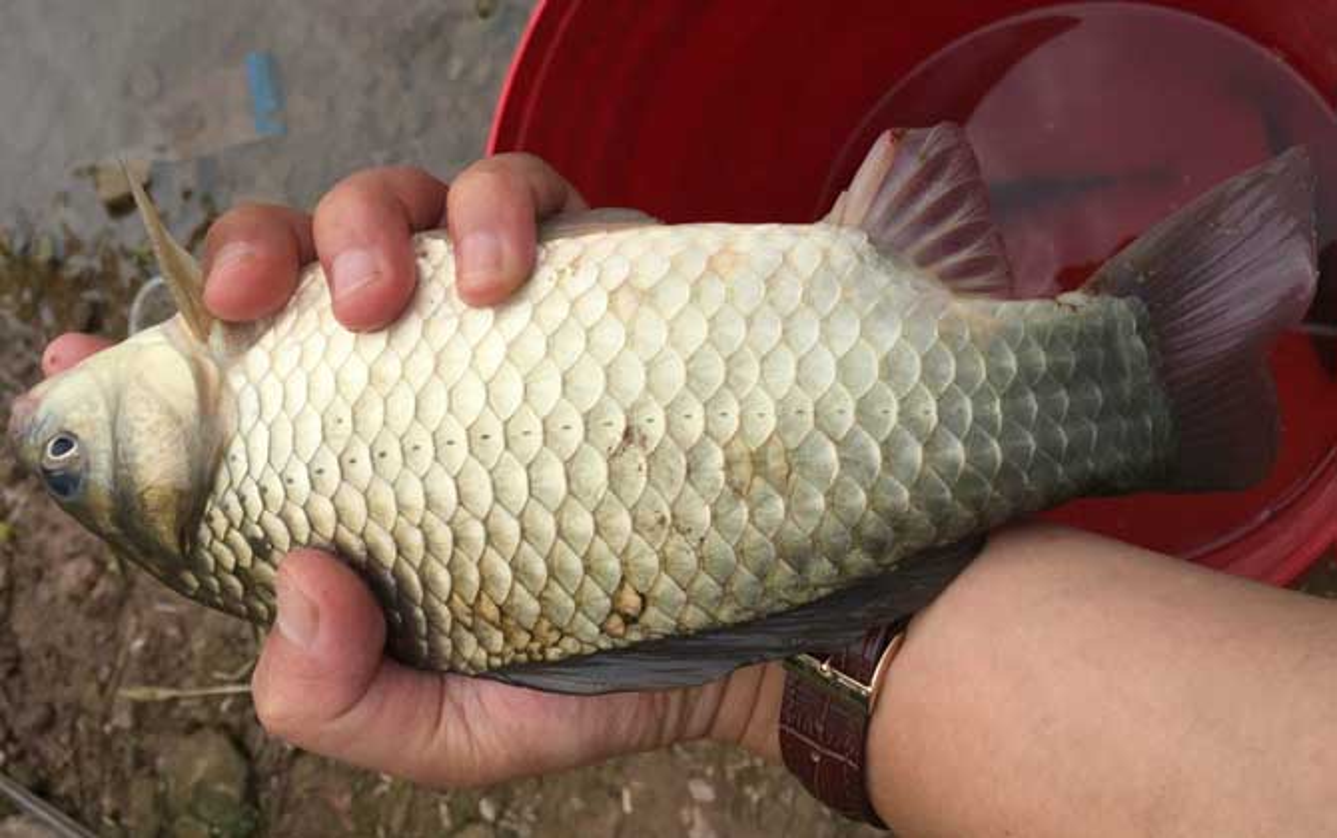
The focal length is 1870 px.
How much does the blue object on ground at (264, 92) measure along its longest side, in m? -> about 0.027 m
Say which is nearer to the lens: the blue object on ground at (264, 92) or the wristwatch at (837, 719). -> the wristwatch
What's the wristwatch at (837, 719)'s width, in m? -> about 0.018 m
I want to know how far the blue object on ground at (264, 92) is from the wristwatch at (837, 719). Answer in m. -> about 0.320 m
